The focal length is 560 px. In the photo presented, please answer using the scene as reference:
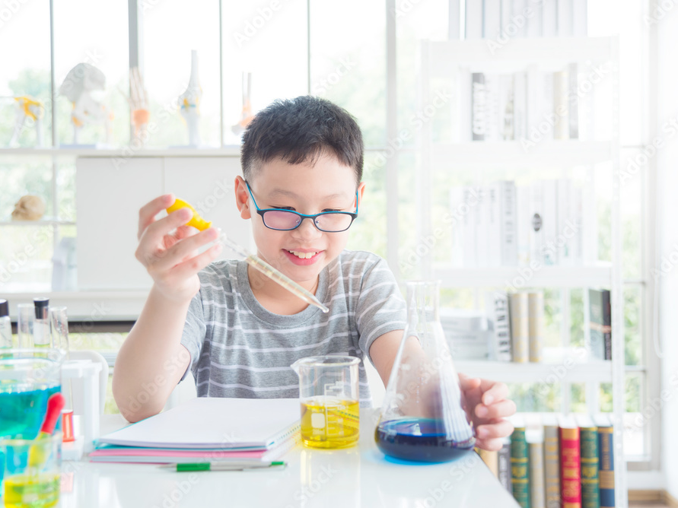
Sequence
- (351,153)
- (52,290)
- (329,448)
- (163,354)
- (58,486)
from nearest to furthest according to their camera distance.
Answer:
(58,486)
(329,448)
(163,354)
(351,153)
(52,290)

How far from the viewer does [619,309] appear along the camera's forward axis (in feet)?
6.00

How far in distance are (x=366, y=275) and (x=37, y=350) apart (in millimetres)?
677

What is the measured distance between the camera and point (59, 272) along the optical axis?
2.29 metres

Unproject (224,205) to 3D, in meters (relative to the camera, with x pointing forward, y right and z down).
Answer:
(2.25, -0.45, -0.19)

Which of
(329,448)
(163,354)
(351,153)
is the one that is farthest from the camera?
(351,153)

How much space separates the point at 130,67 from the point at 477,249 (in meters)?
1.76

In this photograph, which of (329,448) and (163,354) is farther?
(163,354)

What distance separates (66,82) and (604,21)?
7.54 feet

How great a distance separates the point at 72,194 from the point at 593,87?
2.22m

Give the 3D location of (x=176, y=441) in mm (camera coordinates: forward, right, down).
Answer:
(619, -177, 205)

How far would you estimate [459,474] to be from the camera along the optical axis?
57 cm

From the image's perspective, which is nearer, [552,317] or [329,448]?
[329,448]

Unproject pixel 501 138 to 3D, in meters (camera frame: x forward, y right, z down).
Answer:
(1.93, 0.56, -0.40)

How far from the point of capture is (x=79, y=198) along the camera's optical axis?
2.27 metres

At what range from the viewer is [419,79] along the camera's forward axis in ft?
6.61

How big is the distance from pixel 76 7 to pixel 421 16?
157 cm

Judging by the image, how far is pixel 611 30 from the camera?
2.47 m

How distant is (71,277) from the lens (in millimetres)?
2320

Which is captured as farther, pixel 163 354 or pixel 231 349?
pixel 231 349

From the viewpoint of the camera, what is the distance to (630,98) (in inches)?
96.3

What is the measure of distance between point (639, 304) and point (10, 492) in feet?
8.21

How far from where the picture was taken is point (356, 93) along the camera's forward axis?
2.62 metres
